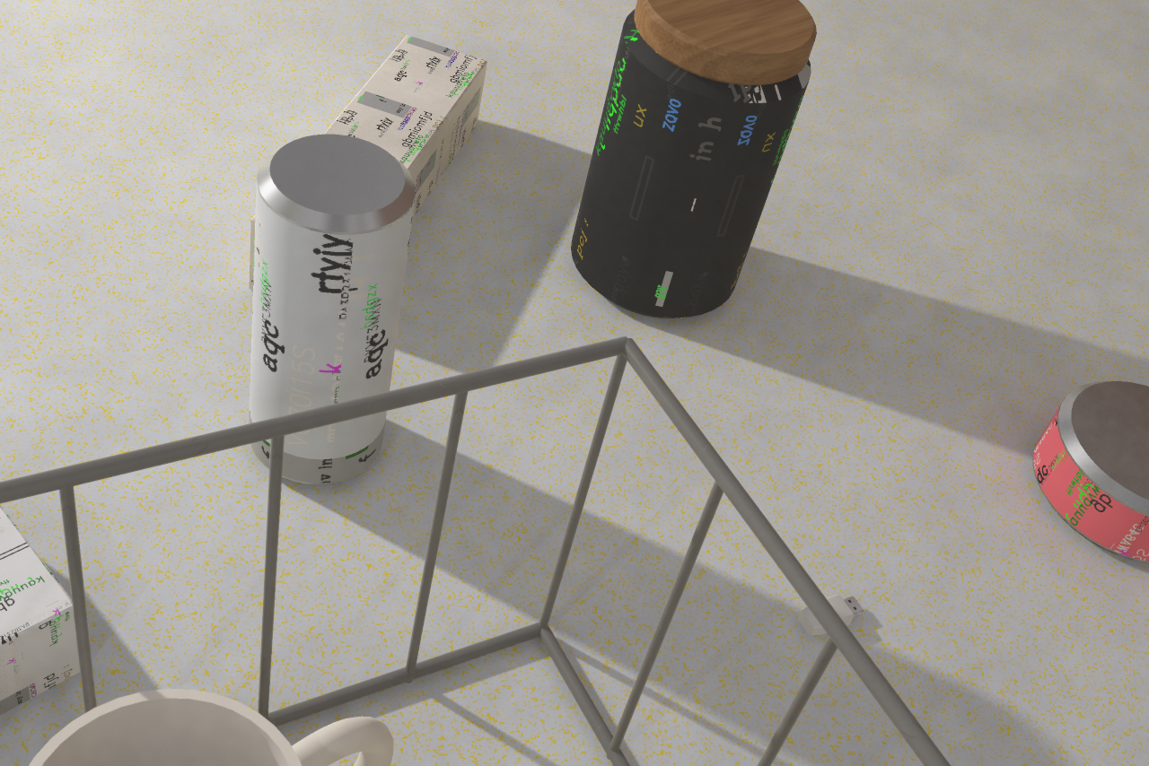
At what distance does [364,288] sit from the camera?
458 mm

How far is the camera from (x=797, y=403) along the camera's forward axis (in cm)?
61.5

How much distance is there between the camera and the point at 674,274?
24.11 inches

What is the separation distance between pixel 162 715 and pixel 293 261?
0.155 meters

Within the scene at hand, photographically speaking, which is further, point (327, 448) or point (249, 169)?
point (249, 169)

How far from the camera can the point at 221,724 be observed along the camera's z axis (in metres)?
0.370

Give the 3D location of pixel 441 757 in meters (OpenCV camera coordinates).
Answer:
(-0.045, 0.127, 0.454)

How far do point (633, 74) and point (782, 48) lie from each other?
0.206 feet

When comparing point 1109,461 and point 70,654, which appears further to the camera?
point 1109,461

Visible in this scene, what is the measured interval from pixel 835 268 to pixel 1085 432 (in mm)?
162

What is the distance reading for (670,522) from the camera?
549 millimetres

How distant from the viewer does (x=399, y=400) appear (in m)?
0.360

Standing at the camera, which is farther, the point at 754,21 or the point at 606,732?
the point at 754,21

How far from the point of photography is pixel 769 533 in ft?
1.149

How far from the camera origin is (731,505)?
1.843 ft

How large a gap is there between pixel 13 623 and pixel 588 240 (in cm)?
31.2

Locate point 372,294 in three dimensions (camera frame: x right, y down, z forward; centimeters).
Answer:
(-7.0, -3.0, 46.2)
